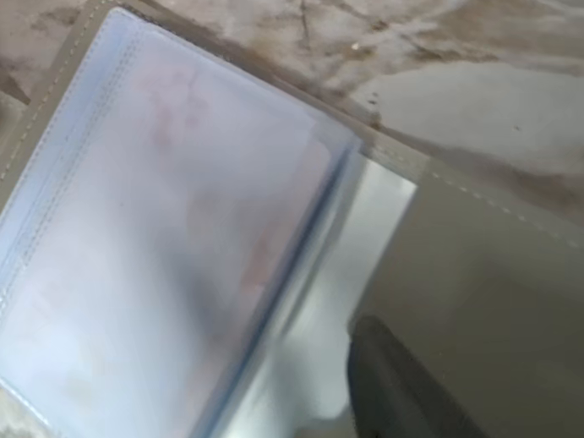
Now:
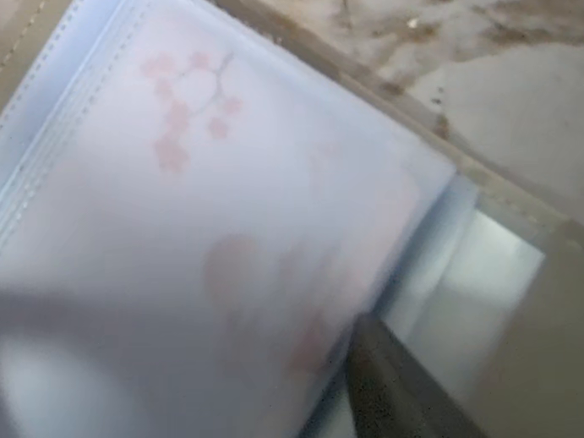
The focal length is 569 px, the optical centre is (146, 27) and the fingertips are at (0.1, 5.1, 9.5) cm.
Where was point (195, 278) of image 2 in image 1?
[181, 221]
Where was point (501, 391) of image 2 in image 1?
[386, 285]
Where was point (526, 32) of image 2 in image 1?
[440, 53]
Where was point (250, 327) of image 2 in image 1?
[218, 254]
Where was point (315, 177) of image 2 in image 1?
[256, 150]
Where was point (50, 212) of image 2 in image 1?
[84, 181]
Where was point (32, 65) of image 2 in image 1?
[66, 90]
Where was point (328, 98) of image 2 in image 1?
[280, 92]
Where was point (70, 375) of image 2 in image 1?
[103, 288]
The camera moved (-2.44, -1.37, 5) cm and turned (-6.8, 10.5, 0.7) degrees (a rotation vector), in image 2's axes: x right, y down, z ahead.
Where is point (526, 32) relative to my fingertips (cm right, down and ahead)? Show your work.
Same point in image 1: (440, 53)
Lens distortion: small
Corrected for the turn = (440, 53) rotated by (6.8, -10.5, -0.7) degrees = (318, -17)
Disparity in x = 318 − 526 = -208 px
Pixels from centre = 318 − 146 = 172 px
Depth = (focal length × move right − pixels from centre × move ahead) ÷ disparity = (569 × (-2.44) − 172 × 5) ÷ (-208) = (-1388.36 − 860) ÷ (-208) = -2248.36 ÷ (-208) = 10.8 cm
Right of the camera = (x − centre x) × depth ÷ focal length = (526 − 146) × 10.8 ÷ 569 = 7.2 cm
Down from the camera = (y − centre y) × depth ÷ focal length = (32 − 27) × 10.8 ÷ 569 = 0.1 cm
From the fingertips = (right, down, depth) − fingertips = (7.2, 0.1, 10.8) − (0.1, 5.1, 9.5) = (7.1, -5.0, 1.3) cm
Between the fingers? no
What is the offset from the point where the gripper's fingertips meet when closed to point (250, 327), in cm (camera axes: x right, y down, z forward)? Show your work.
Same point in image 1: (218, 254)
Lens distortion: small
Corrected for the turn = (218, 254) rotated by (6.8, -10.5, -0.7) degrees = (115, 177)
Disparity in y = 177 − 327 = -150 px
Pixels from centre = 177 − 27 = 150 px
Depth = (focal length × move down − pixels from centre × move ahead) ÷ disparity = (569 × (-1.37) − 150 × 5) ÷ (-150) = (-779.53 − 750) ÷ (-150) = -1529.53 ÷ (-150) = 10.2 cm
Right of the camera ≈ 1.9 cm
Down from the camera ≈ 5.0 cm
From the fingertips = (right, down, depth) − fingertips = (1.9, 5.0, 10.2) − (0.1, 5.1, 9.5) = (1.8, -0.1, 0.7) cm
Between the fingers? maybe
